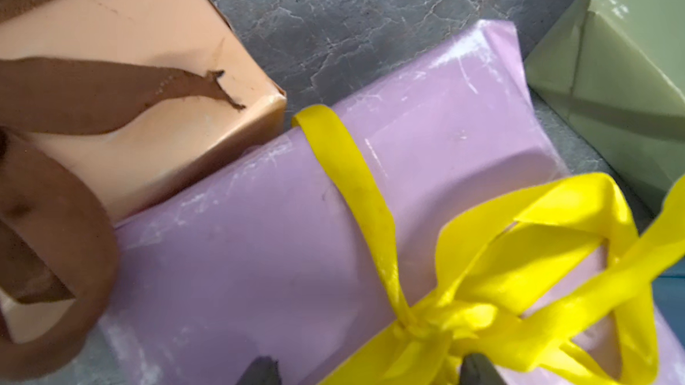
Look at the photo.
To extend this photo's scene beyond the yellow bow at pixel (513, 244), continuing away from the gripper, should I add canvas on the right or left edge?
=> right
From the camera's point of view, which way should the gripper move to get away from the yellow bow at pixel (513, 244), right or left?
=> left
